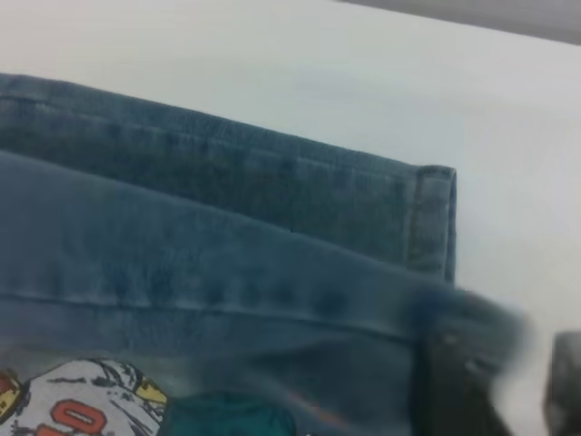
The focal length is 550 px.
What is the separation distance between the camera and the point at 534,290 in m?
0.270

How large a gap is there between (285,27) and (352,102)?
74mm

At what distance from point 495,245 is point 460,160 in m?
0.053

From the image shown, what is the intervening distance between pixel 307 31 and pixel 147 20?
0.346 feet

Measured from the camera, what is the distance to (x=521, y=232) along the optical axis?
28.3 centimetres

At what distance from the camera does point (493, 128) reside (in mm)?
315

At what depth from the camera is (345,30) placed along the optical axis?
355 millimetres

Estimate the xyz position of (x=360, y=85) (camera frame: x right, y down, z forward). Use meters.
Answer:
(0.045, -0.083, 0.334)

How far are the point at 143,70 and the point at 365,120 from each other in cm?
14.1

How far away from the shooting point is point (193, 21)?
364 mm

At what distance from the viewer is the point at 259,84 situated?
1.107 ft

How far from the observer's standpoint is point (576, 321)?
0.865ft

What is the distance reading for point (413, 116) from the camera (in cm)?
32.2

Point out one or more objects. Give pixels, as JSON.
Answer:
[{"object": "leg", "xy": [273, 236]}]

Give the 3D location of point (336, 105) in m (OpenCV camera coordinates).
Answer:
(0.030, -0.070, 0.328)

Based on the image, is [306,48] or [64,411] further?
[306,48]

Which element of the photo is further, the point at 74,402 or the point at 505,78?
the point at 505,78
